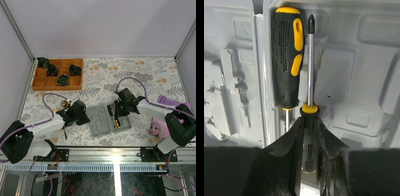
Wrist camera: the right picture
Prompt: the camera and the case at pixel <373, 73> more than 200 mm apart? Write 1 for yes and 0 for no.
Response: 0

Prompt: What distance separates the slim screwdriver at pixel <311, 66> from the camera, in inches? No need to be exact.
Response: About 5 in

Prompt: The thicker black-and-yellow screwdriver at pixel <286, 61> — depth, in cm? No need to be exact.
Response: About 13 cm

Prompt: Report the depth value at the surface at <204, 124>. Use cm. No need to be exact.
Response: About 24 cm

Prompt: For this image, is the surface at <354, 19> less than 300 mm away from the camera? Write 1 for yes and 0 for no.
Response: 1

